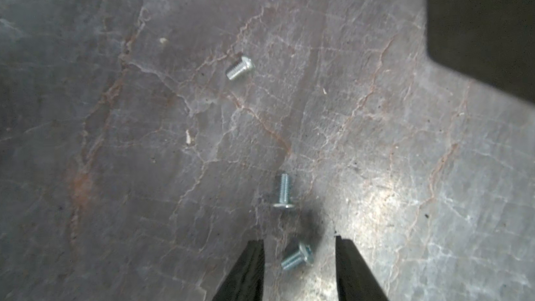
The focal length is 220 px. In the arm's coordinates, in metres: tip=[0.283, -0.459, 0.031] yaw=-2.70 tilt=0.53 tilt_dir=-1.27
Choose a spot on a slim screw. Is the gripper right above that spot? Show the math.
Slim screw: pixel (283, 203)
Spot straight below the gripper: (293, 239)
Error right in the picture ≈ -0.005 m
Error up in the picture ≈ 0.018 m
Picture right, in the arm's axes = (cos(yaw), sin(yaw)) = (cos(-2.70), sin(-2.70)) = (-0.904, -0.427)
Picture up, in the arm's axes = (-sin(yaw), cos(yaw)) = (0.427, -0.904)
Move = error right × picture right + error up × picture up = -0.005 × (-0.904, -0.427) + 0.018 × (0.427, -0.904) = (0.012, -0.014) m
Target = tip + move = (0.283, -0.459) + (0.012, -0.014) = (0.295, -0.473) m
Distance to move = √(0.012² + (-0.014)²) = 0.018 m
Lined up (within 0.02 m)? 0.018 < 0.02, so yes
